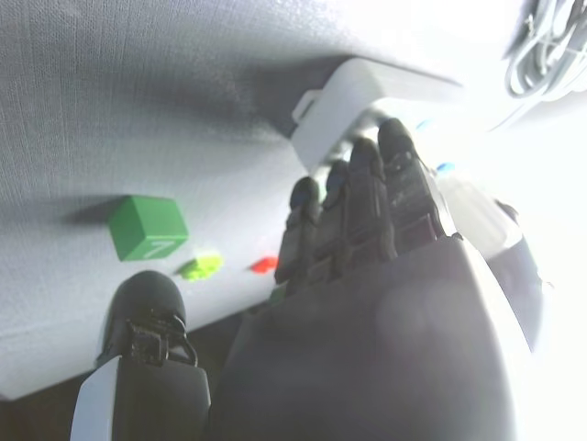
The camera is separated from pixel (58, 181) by 5.5 inches.
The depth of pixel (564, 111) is 16.1 inches.
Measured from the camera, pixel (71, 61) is 3.8 inches away.
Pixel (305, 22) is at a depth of 5.0 inches.
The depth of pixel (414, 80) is 7.2 inches.
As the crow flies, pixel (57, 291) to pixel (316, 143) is 9.3 inches.
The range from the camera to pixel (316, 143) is 6.8 inches.
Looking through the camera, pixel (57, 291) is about 9.2 inches away.
